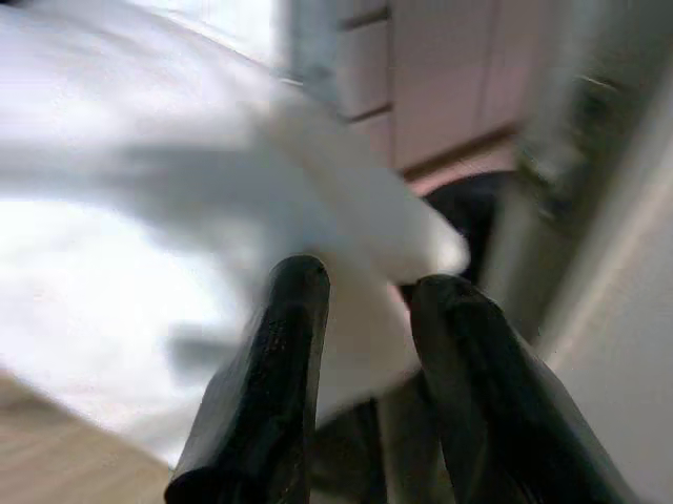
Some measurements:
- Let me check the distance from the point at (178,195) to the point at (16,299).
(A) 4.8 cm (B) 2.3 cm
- A
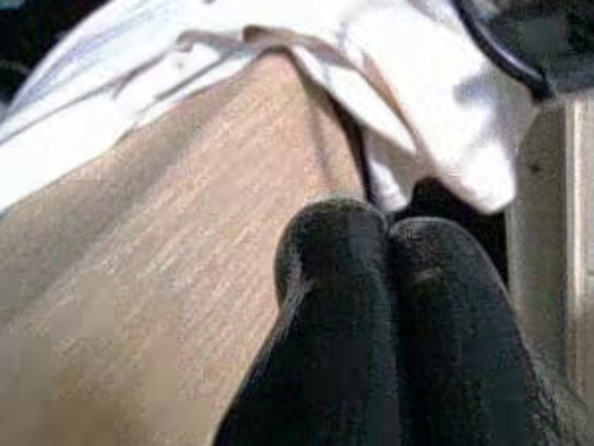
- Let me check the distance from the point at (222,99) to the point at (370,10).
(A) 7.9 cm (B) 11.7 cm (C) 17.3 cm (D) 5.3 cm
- A
